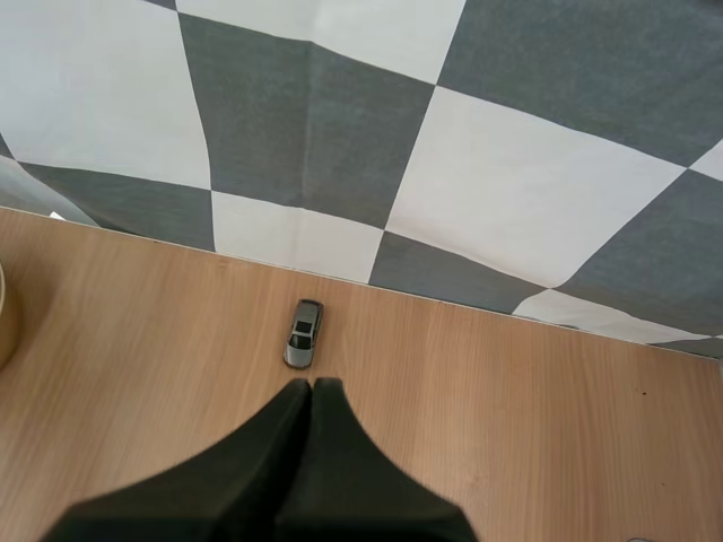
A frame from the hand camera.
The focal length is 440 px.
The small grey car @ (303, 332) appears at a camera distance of 0.403m.
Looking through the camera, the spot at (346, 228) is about 0.397m away.
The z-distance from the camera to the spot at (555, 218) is 0.316m.
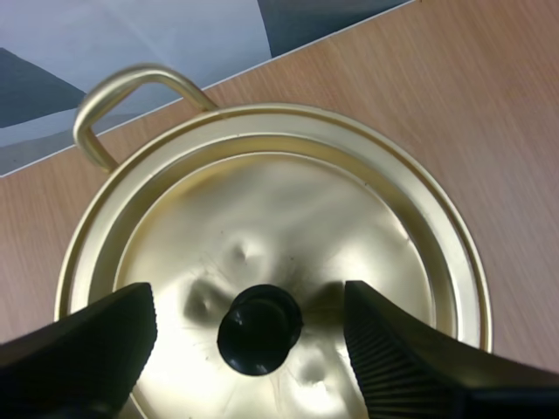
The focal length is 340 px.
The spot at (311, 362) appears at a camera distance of 0.146m.
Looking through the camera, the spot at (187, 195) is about 0.150m away.
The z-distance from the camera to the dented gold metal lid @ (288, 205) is 0.149m.
